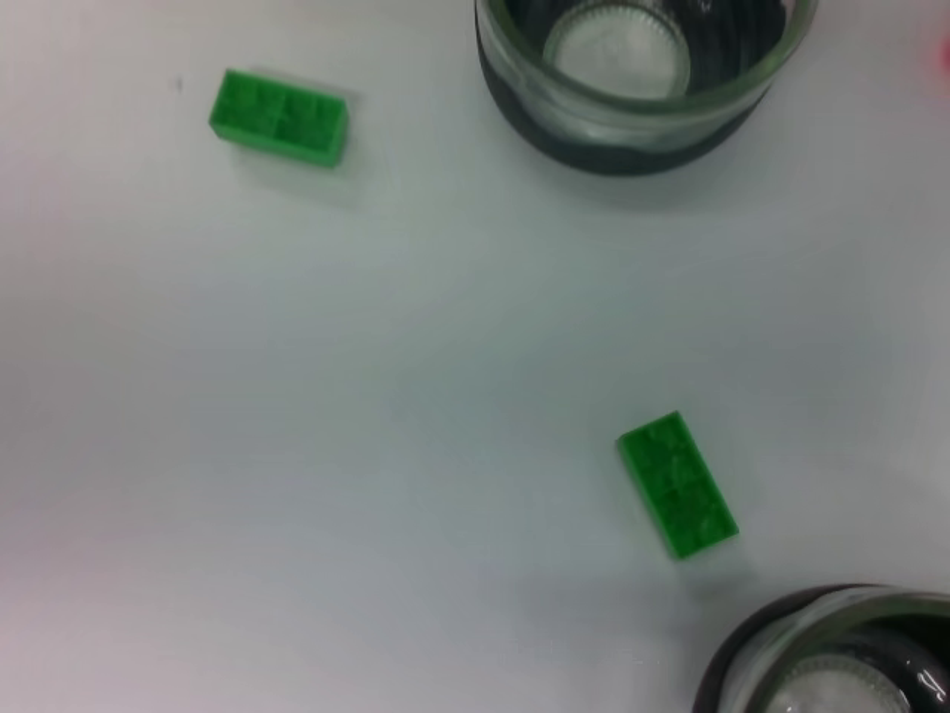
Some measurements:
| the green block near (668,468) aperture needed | 16 mm |
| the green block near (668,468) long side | 31 mm |
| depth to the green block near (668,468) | 213 mm |
